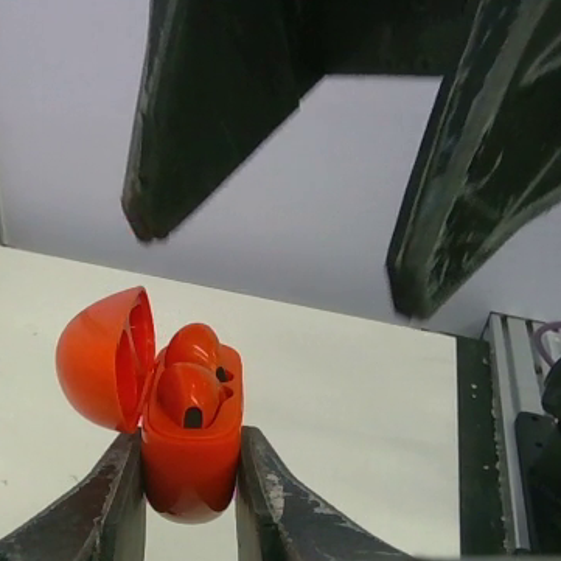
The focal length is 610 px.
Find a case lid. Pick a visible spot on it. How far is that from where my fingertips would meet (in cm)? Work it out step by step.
Where the fingertips would meet: at (190, 439), depth ≈ 14.9 cm
Case lid: at (106, 347), depth ≈ 11.7 cm
Ahead = object depth − fingertip depth = 11.7 − 14.9 = -3.2 cm
Right of the fingertips ≈ -1.6 cm
Down from the fingertips ≈ -2.2 cm
Straight-line distance = √(ahead² + right² + down²) = √((-3.2)² + (-1.6)² + (-2.2)²) = 4.2 cm
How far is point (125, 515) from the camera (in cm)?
9.7
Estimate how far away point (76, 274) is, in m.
0.801
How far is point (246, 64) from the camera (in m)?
0.140
